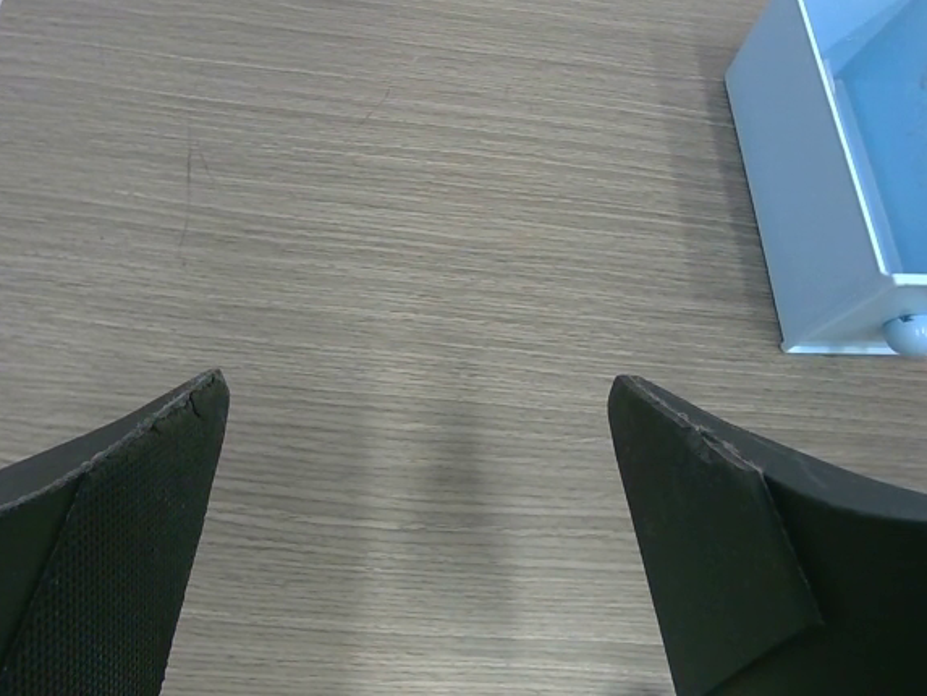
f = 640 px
What's the fingertip-to-target distance if the target is the light-blue bin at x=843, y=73 in centimeters? around 33.8 cm
